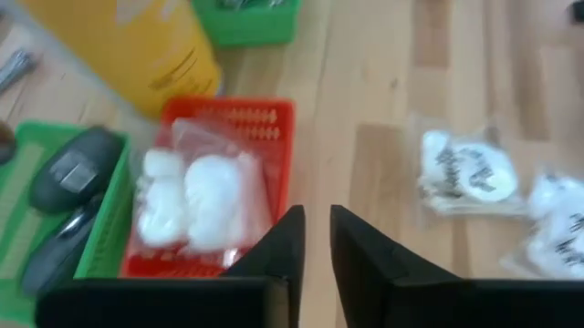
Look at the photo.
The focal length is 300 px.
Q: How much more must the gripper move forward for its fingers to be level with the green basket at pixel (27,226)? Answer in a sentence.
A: Along where the gripper points, the separation between its tips and the green basket at pixel (27,226) is 13.8 centimetres.
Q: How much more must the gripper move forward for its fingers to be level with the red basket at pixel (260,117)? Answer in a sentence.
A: Along where the gripper points, the separation between its tips and the red basket at pixel (260,117) is 16.3 centimetres.
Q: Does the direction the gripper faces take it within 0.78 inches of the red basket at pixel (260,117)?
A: No
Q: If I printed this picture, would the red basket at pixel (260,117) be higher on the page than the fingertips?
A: Yes.
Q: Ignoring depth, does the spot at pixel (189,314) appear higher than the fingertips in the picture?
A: No.
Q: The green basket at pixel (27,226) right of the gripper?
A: No
